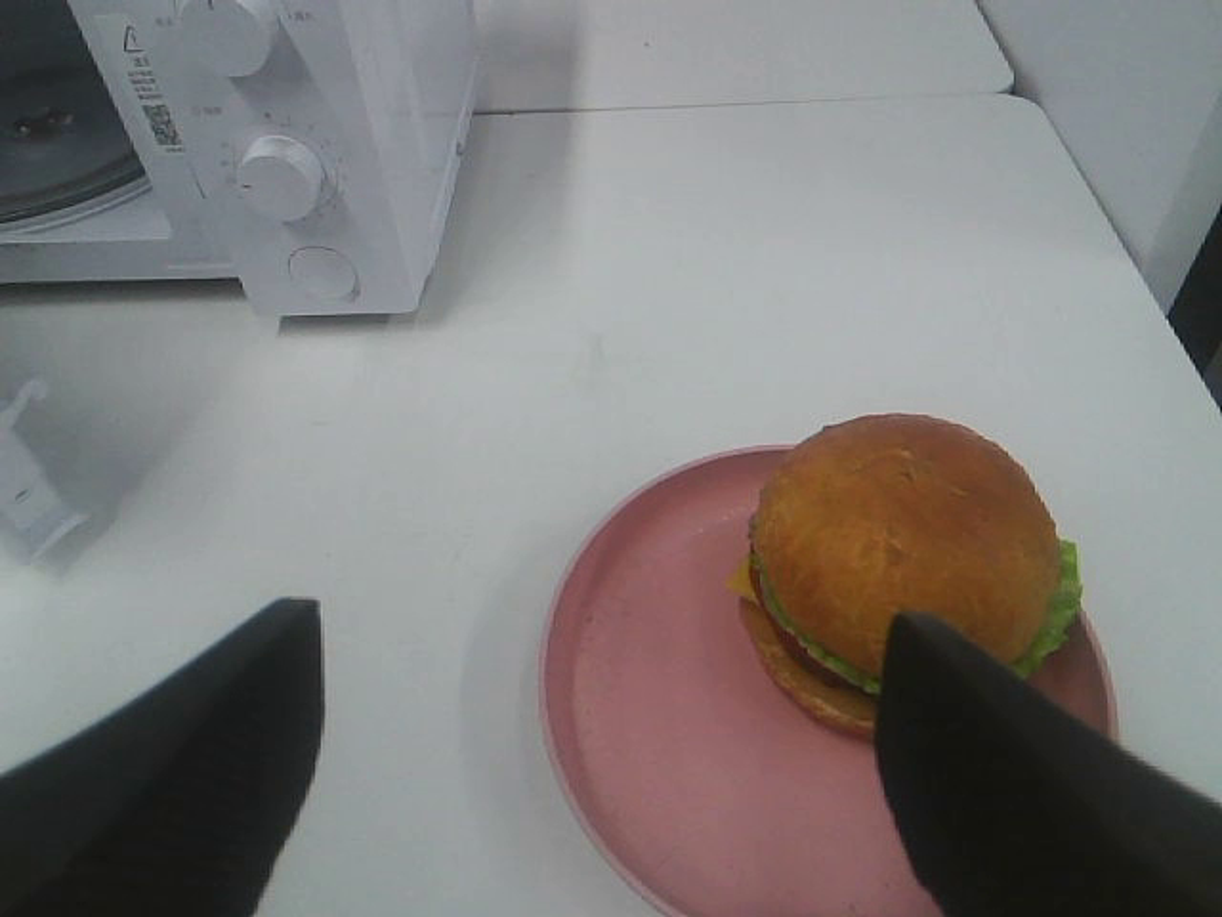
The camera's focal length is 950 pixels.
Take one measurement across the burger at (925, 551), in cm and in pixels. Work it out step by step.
Real size ≈ 11.3 cm
Opposite edges: (746, 623), (1044, 504)
Size in the image = sqrt((1044 - 746)^2 + (623 - 504)^2) = 321 px
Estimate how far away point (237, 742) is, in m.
0.091
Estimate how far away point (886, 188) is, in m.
0.585
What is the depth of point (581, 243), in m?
0.570
